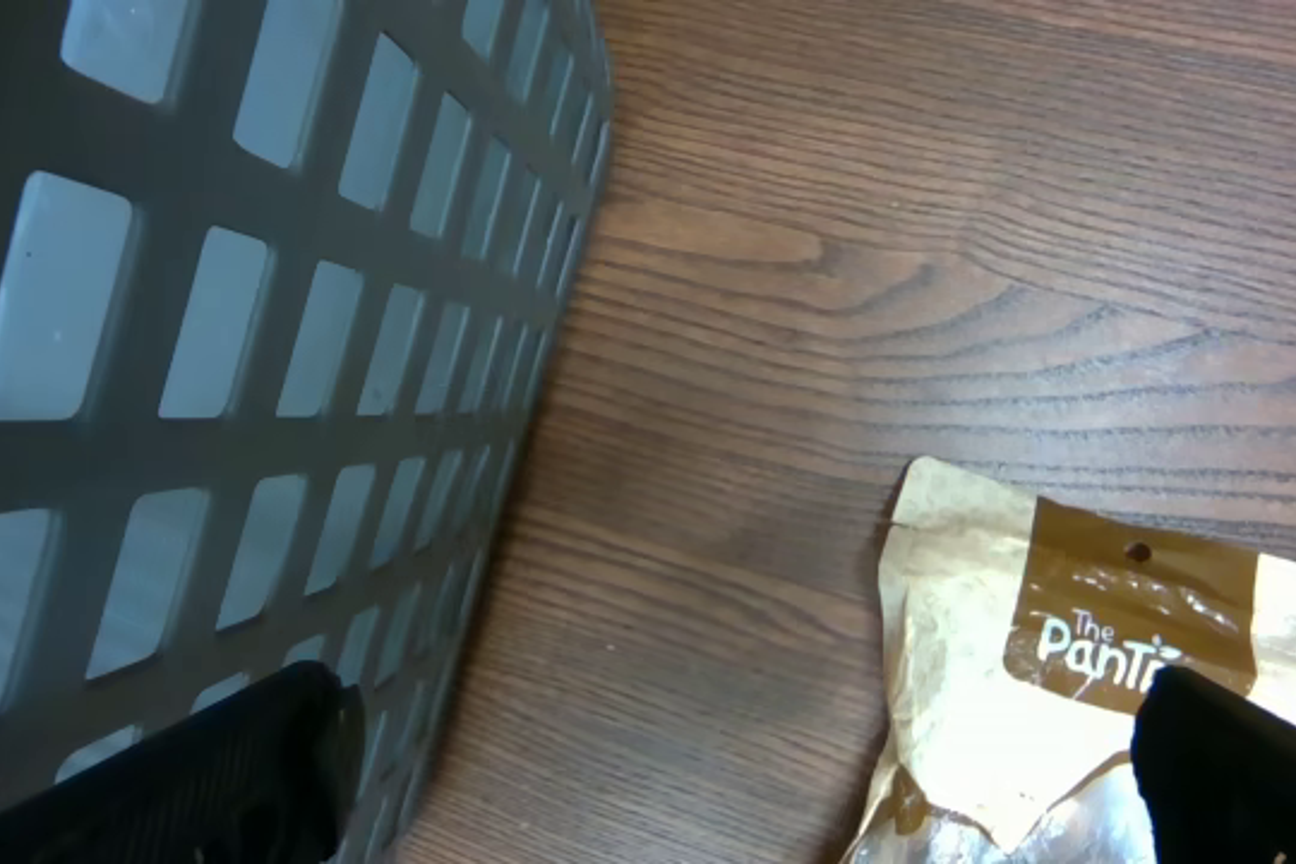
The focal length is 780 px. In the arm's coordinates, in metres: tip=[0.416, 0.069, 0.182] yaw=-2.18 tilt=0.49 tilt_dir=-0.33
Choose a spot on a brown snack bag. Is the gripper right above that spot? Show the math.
Brown snack bag: at (1105, 673)
Going straight down, the gripper lands at: (793, 538)
Offset right in the picture ≈ 0.096 m
Offset up in the picture ≈ -0.034 m
Picture right, in the arm's axes = (cos(yaw), sin(yaw)) = (cos(-2.18), sin(-2.18)) = (-0.572, -0.820)
Picture up, in the arm's axes = (-sin(yaw), cos(yaw)) = (0.820, -0.572)
Move = offset right * picture right + offset up * picture up = 0.096 * (-0.572, -0.820) + (-0.034) * (0.820, -0.572) = (-0.083, -0.059) m
Target = tip + move = (0.416, 0.069) + (-0.083, -0.059) = (0.333, 0.010) m
Distance to move = sqrt((-0.083)^2 + (-0.059)^2) = 0.102 m
Lined up (within 0.02 m)? 0.102 >= 0.02, so no
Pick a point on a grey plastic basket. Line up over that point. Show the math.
Grey plastic basket: at (217, 361)
Going straight down, the gripper lands at: (793, 538)
Offset right in the picture ≈ -0.080 m
Offset up in the picture ≈ 0.044 m
Picture right, in the arm's axes = (cos(yaw), sin(yaw)) = (cos(-2.18), sin(-2.18)) = (-0.572, -0.820)
Picture up, in the arm's axes = (-sin(yaw), cos(yaw)) = (0.820, -0.572)
Move = offset right * picture right + offset up * picture up = -0.080 * (-0.572, -0.820) + 0.044 * (0.820, -0.572) = (0.082, 0.040) m
Target = tip + move = (0.416, 0.069) + (0.082, 0.040) = (0.498, 0.109) m
Distance to move = sqrt(0.082^2 + 0.040^2) = 0.091 m
Lined up before the move (within 0.02 m)? 0.091 >= 0.02, so no
